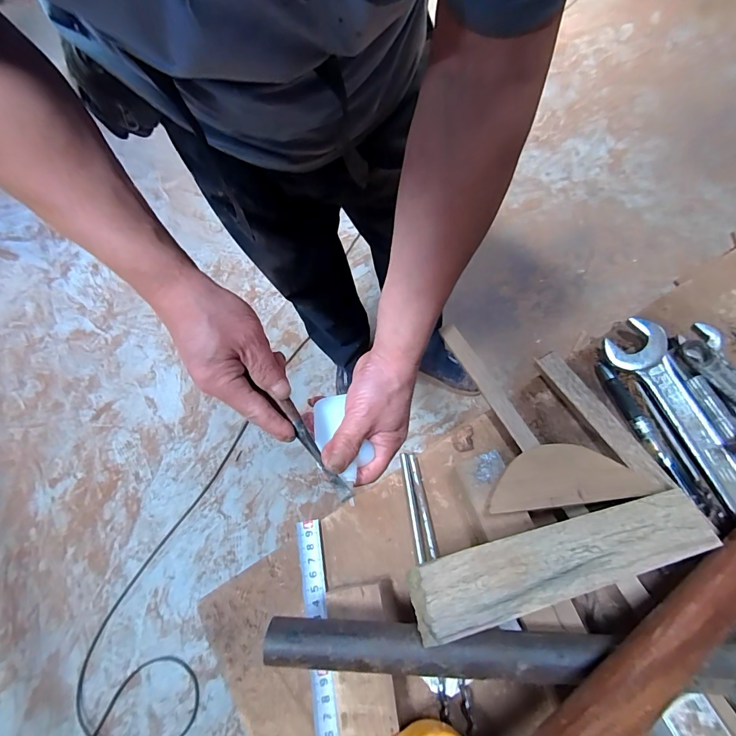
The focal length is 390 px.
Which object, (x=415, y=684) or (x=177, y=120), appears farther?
(x=177, y=120)

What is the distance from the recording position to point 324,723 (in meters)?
0.261

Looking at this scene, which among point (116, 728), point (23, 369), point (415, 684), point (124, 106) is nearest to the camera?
point (415, 684)

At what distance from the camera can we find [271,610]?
0.291 meters

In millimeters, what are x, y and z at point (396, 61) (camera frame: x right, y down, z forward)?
(31, -324, 421)

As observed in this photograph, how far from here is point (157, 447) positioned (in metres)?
1.071

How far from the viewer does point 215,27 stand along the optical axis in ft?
0.780

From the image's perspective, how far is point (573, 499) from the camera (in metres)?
0.276

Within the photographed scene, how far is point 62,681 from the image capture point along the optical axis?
85.9 cm

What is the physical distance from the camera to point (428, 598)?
0.688ft

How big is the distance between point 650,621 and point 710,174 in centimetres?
184.9

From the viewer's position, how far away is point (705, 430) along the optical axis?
30.5 centimetres

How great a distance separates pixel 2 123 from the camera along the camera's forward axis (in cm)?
25.7

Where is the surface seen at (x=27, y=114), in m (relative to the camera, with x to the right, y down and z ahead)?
(-0.223, -0.165, 0.261)

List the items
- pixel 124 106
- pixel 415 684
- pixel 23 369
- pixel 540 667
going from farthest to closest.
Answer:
1. pixel 23 369
2. pixel 124 106
3. pixel 415 684
4. pixel 540 667

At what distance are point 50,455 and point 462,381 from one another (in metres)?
1.148

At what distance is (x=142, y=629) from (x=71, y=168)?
1.022 metres

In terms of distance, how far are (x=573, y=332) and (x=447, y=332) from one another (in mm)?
909

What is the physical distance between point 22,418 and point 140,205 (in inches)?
47.32

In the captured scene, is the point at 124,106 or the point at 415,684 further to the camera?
the point at 124,106

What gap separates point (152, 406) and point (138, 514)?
0.966ft

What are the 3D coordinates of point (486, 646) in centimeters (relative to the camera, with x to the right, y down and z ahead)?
(7.0, 16.5, 22.3)

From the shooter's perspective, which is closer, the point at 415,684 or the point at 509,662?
the point at 509,662
